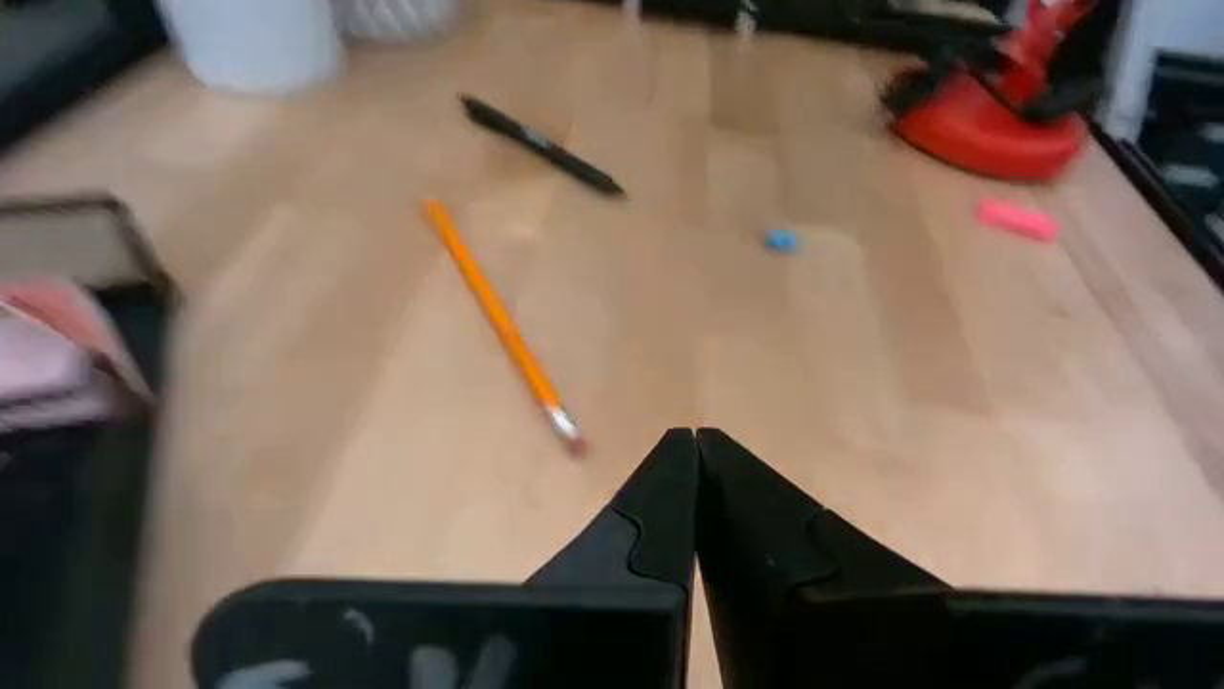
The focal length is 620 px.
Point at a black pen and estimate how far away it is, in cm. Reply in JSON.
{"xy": [542, 146], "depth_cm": 39.3}
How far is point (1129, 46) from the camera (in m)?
0.511
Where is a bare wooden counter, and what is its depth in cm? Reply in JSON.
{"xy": [899, 383], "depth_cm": 30.2}
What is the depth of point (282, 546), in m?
0.215
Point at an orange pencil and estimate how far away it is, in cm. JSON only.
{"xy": [502, 328], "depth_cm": 29.0}
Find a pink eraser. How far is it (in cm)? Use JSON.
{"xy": [1020, 219], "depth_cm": 41.1}
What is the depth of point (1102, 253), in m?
0.402
